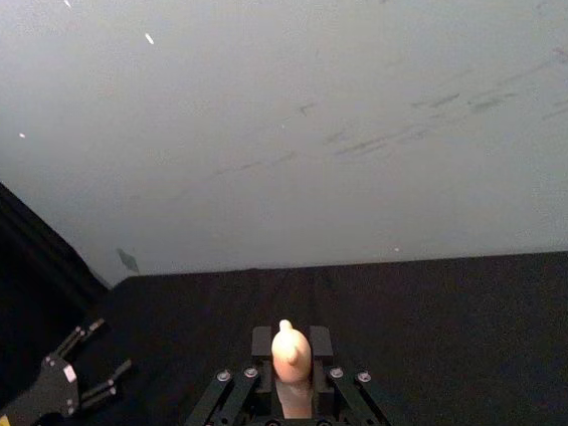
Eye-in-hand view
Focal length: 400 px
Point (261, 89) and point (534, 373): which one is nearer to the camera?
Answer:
Point (534, 373) is closer to the camera.
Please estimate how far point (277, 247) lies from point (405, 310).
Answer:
Approximately 225 millimeters.
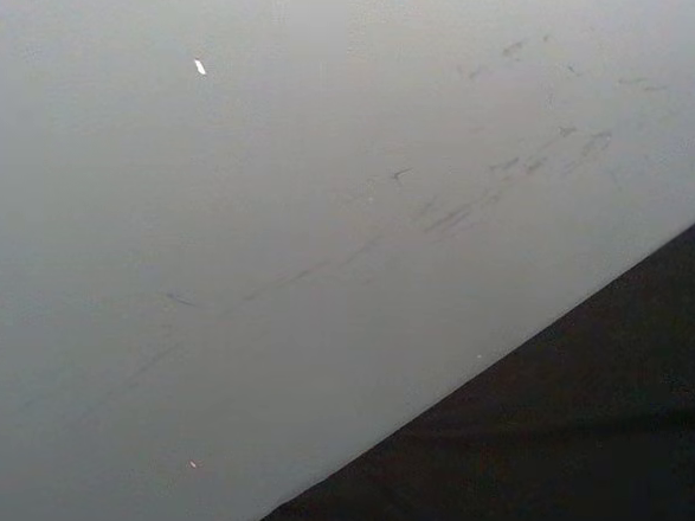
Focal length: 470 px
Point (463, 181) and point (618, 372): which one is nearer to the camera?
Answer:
Point (618, 372) is closer to the camera.
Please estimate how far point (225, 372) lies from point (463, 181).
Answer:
Approximately 255 millimeters.
